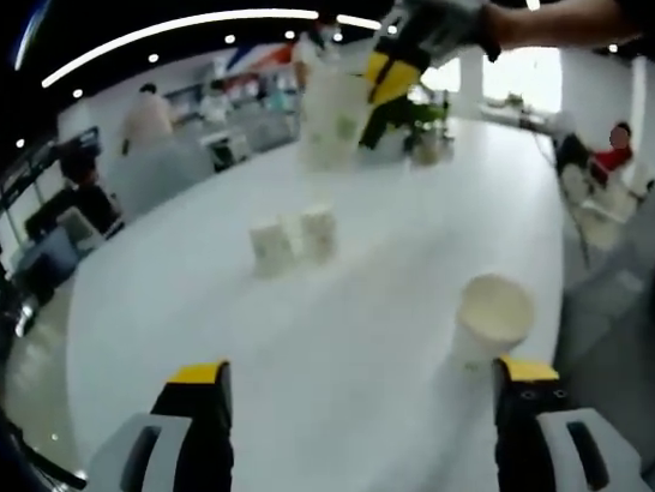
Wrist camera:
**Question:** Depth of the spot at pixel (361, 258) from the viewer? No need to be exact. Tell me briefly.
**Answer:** Looks like 41 cm.

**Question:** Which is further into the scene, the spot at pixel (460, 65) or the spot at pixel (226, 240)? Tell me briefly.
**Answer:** The spot at pixel (460, 65) is more distant.

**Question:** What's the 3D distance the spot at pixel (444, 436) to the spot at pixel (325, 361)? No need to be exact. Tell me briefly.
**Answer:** Looks like 15 cm.

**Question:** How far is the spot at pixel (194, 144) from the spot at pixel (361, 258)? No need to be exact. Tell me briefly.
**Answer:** Best guess: 266 cm.

